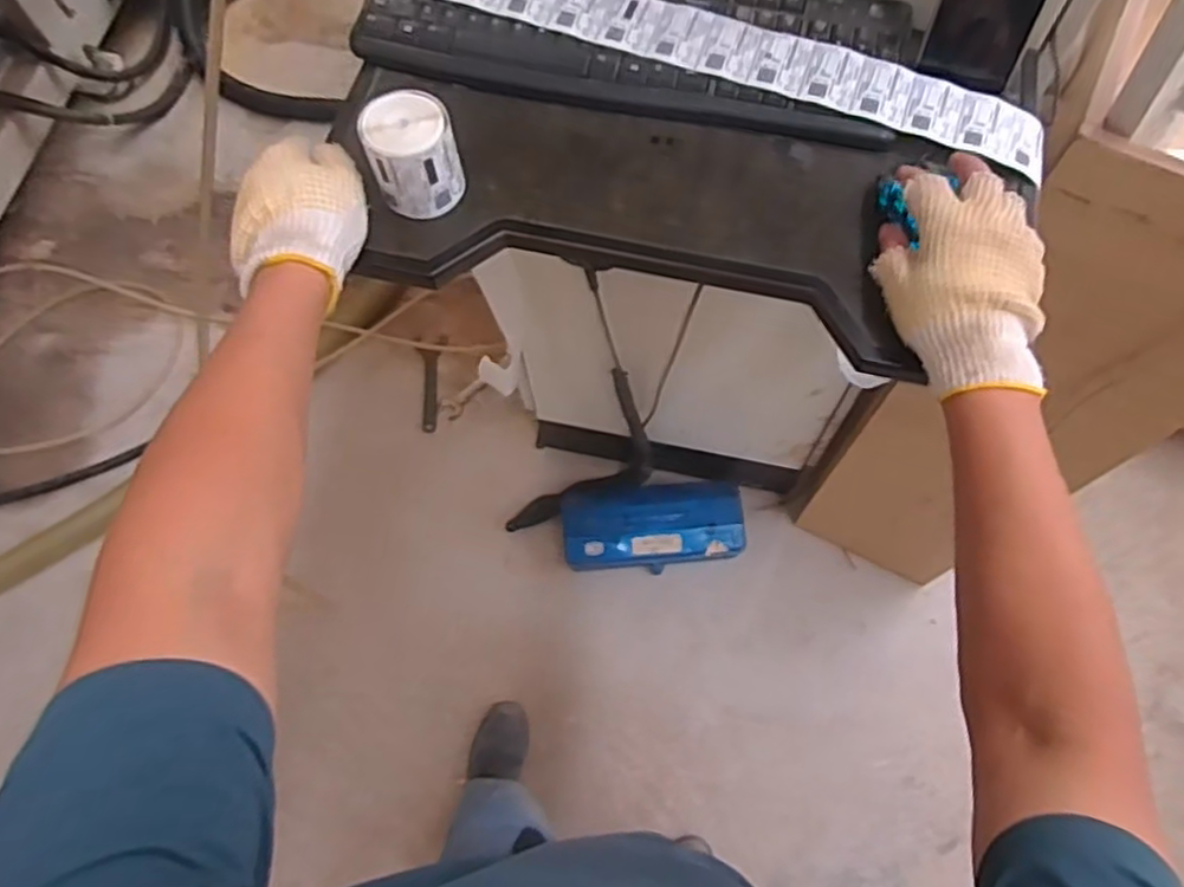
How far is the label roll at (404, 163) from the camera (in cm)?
56.4
